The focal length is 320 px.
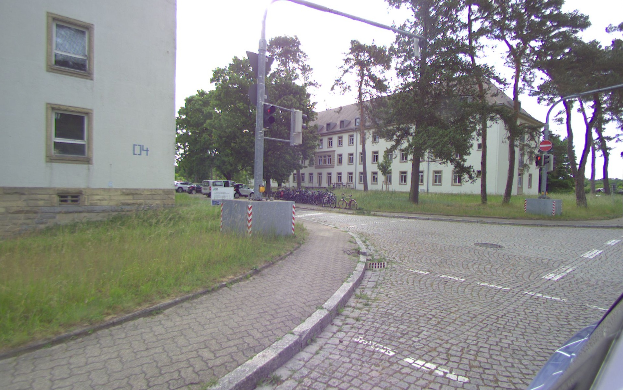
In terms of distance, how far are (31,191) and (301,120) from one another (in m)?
11.3

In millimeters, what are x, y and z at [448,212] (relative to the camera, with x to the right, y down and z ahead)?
(7839, 1130, 17911)

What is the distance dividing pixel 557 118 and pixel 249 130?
44688 mm

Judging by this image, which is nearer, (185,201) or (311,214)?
(311,214)

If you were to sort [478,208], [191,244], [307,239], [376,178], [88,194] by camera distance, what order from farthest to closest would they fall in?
[376,178] → [478,208] → [88,194] → [307,239] → [191,244]

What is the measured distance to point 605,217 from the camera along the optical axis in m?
18.1

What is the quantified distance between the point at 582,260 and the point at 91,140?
17.0m

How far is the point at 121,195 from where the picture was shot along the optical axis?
14.5 meters

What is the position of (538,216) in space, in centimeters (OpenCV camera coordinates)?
(1218, 130, 1700)

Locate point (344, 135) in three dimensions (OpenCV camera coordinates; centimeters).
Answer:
(713, -1050, 6250)

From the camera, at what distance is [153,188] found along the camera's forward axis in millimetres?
15330

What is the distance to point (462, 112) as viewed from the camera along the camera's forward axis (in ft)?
66.2

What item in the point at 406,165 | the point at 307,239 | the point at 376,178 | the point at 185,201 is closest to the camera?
the point at 307,239

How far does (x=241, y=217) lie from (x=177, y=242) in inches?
52.6

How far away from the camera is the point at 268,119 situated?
8.23 meters

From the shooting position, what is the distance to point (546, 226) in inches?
543

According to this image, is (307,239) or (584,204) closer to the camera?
(307,239)

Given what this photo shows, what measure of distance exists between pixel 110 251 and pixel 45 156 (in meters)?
10.2

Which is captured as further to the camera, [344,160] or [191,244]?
[344,160]

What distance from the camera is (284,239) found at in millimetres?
7787

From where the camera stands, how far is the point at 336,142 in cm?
6417

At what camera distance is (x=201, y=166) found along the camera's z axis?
1938 inches

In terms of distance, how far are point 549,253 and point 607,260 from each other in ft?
3.35
